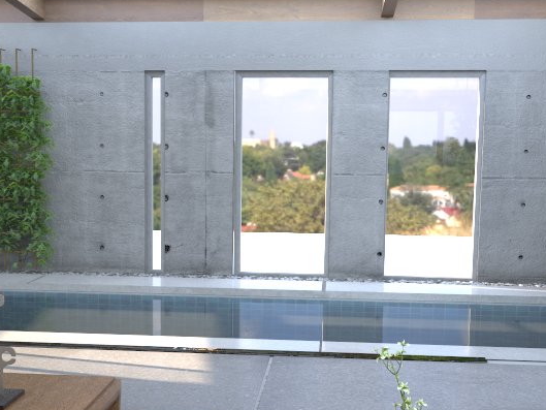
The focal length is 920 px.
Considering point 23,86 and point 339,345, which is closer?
point 339,345

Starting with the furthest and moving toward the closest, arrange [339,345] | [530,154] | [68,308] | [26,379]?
[530,154] > [68,308] > [339,345] > [26,379]

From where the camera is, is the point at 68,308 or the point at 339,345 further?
the point at 68,308

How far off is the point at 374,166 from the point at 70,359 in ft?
17.6

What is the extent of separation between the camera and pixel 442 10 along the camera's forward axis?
11.0 meters

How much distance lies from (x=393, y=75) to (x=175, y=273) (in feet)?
11.6

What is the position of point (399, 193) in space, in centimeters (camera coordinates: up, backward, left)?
(13, -1110, -152)

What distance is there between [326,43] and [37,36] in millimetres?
3509

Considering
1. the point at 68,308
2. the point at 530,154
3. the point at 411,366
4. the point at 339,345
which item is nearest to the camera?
the point at 411,366

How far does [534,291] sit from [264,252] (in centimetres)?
317

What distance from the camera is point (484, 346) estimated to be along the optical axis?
7.73 metres

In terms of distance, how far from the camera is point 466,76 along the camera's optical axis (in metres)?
10.9

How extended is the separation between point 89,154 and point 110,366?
5.17m

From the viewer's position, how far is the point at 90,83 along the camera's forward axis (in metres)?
11.2

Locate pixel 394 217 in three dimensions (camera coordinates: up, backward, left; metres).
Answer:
(-0.15, -11.12, -1.46)

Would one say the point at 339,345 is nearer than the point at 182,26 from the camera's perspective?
Yes

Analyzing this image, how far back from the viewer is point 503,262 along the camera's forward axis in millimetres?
10990

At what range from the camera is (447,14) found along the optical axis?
36.0 ft

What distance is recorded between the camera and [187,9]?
1116 centimetres

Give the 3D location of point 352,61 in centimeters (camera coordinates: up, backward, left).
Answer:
(168, -1097, -93)

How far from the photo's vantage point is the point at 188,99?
1113 centimetres

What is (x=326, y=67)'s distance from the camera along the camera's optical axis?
11.0 meters

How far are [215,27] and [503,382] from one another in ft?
20.5
